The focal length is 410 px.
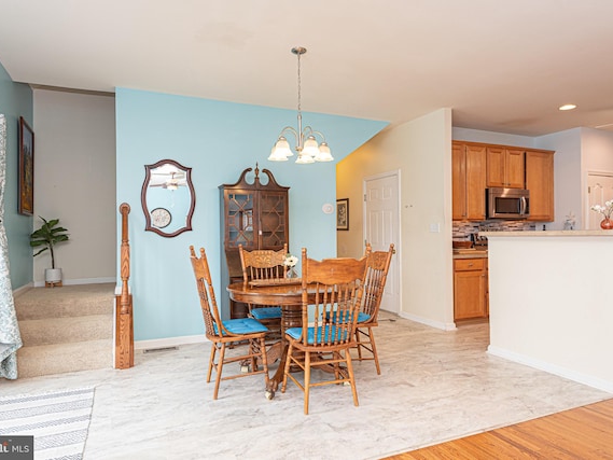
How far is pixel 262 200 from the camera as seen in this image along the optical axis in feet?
14.5

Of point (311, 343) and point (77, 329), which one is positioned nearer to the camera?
point (311, 343)

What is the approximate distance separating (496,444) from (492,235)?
220 centimetres

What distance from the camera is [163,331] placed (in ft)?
14.2

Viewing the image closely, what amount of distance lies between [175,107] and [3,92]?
1518mm

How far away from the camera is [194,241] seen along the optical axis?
4.47m

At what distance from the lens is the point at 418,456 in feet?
7.02

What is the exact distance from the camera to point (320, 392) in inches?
117

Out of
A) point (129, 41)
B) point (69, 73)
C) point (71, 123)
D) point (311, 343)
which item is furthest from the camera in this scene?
point (71, 123)

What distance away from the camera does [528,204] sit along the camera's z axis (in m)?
6.01

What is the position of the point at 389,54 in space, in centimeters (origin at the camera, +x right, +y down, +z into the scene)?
(70, -147, 342)

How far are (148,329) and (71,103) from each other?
3.24 m

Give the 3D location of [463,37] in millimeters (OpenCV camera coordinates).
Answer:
(1208, -1482, 3139)

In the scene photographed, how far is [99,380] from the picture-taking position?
3284 millimetres

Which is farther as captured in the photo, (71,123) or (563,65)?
(71,123)

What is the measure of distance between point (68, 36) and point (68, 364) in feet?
8.77

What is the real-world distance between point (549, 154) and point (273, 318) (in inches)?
205

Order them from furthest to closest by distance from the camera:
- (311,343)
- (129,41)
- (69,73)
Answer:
(69,73) > (129,41) > (311,343)

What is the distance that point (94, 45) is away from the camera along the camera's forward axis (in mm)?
3231

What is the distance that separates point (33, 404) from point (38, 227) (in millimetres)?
3057

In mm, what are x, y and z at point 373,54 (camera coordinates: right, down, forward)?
(559, -1472, 3418)

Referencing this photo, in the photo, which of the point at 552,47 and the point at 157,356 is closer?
the point at 552,47

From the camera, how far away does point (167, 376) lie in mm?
3361
